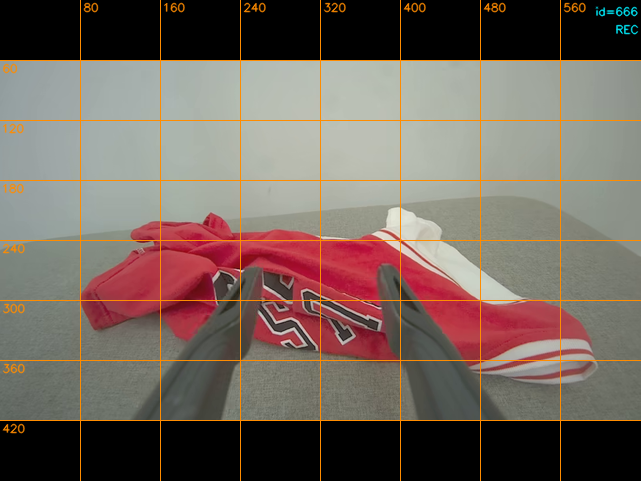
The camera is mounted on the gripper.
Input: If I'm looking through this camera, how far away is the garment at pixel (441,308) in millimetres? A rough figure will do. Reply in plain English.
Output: The camera is 207 millimeters from the garment at pixel (441,308).
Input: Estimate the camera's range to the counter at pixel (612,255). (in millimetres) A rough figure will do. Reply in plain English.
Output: About 293 millimeters.
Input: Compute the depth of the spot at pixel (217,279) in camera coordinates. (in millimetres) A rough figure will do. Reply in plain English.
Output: It's about 229 millimeters away.
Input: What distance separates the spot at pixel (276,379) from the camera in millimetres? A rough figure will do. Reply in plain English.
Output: The camera is 207 millimeters from the spot at pixel (276,379).
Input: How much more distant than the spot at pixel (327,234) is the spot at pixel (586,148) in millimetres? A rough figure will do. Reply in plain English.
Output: About 189 millimeters.
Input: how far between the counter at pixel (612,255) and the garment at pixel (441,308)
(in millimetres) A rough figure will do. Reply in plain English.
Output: Approximately 248 millimeters.
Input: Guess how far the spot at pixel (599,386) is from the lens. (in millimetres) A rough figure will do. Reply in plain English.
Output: Somewhere near 171 millimeters.
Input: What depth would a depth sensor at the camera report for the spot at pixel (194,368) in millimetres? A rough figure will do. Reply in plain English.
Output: Depth: 66 millimeters.
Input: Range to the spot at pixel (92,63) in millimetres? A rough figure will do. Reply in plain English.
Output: Close to 556 millimeters.
